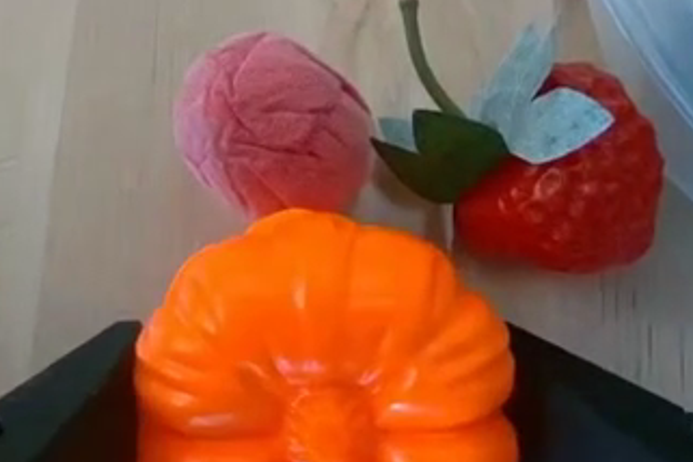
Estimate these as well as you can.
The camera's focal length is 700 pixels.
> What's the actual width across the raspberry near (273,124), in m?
0.036
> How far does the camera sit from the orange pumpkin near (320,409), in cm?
8.6
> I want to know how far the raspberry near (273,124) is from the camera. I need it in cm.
11.0
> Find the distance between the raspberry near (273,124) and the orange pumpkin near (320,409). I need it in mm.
46
